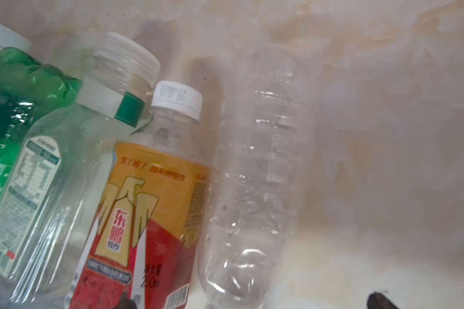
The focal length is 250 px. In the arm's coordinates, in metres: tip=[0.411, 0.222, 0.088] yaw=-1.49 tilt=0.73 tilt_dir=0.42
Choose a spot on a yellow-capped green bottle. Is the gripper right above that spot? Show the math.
Yellow-capped green bottle: pixel (26, 88)
Going straight down, the gripper lands at: (281, 271)
Offset right in the image ≈ -0.165 m
Offset up in the image ≈ 0.116 m
Image right, in the arm's axes = (cos(yaw), sin(yaw)) = (cos(-1.49), sin(-1.49)) = (0.081, -0.997)
Image up, in the arm's axes = (-sin(yaw), cos(yaw)) = (0.997, 0.081)
Move = offset right × image right + offset up × image up = -0.165 × (0.081, -0.997) + 0.116 × (0.997, 0.081) = (0.102, 0.174) m
Goal = tip + move = (0.411, 0.222) + (0.102, 0.174) = (0.513, 0.396) m
Length of the move = √(0.102² + 0.174²) = 0.202 m
Lined up (within 0.02 m)? 0.202 ≥ 0.02, so no
